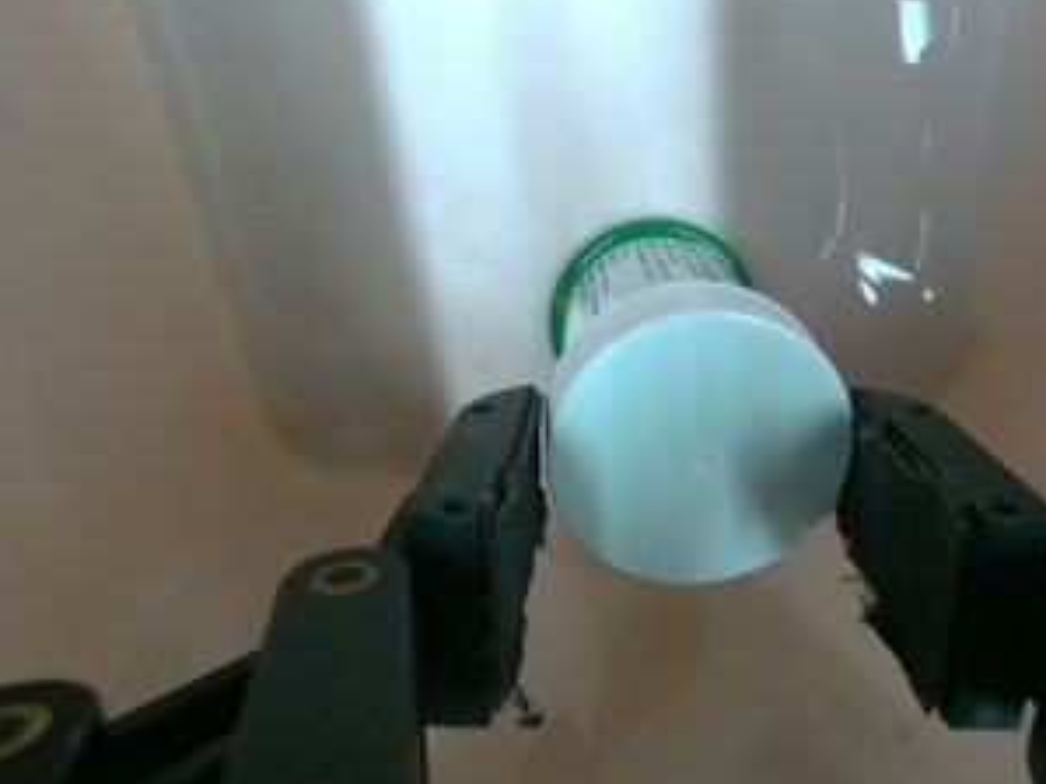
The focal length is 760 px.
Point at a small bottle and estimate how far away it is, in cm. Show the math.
Pixel: (701, 414)
Endpoints: (552, 399), (849, 406)
Span in the image = sqrt((849 - 552)**2 + (406 - 399)**2) = 297 px
Physical span ~ 3.2 cm
Depth = focal length * physical span / span in the image = 760 * 3.2 / 297 = 8.2 cm
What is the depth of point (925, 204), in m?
0.14
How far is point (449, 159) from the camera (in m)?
0.13
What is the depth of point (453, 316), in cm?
14.5
